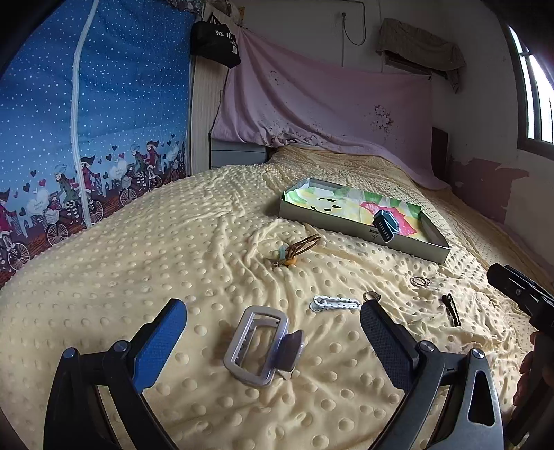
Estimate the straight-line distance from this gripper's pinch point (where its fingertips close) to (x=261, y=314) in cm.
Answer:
3.9

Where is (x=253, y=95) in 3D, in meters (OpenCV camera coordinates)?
(-0.147, -1.088, 1.315)

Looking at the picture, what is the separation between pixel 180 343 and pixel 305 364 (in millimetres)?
103

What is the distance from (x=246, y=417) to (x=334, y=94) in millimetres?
1850

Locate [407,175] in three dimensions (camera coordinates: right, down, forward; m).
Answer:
(0.850, -0.421, 1.119)

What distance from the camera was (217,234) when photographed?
30.8 centimetres

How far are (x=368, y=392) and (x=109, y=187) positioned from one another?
3.107 ft

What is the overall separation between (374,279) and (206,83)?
154.9 centimetres

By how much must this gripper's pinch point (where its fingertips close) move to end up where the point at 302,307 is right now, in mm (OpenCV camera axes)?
(28, 28, 65)

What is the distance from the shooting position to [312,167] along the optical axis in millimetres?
936

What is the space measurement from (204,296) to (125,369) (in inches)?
5.79

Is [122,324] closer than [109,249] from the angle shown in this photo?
Yes

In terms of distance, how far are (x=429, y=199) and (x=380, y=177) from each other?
40.9 cm

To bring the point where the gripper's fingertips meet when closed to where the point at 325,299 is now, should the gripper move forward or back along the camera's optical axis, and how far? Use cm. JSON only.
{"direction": "forward", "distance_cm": 7.1}

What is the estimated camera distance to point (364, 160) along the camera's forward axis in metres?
1.145

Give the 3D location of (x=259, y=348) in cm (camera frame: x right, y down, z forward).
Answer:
(-1.2, 8.8, 16.0)

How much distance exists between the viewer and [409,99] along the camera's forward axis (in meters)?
1.195

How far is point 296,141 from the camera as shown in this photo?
128.8cm

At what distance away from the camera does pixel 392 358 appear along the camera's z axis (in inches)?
2.74

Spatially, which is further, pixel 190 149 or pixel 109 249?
pixel 190 149

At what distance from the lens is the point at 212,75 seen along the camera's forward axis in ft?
3.727

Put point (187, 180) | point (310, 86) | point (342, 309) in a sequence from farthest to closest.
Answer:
point (310, 86) > point (187, 180) > point (342, 309)

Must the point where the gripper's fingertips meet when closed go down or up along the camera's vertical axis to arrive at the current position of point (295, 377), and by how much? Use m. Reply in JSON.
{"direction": "down", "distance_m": 0.072}

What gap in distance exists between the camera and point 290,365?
12.4 centimetres

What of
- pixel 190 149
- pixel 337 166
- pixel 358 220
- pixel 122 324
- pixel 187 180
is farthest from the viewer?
pixel 190 149

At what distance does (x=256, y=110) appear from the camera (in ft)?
4.288

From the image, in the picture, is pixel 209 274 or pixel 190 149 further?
pixel 190 149
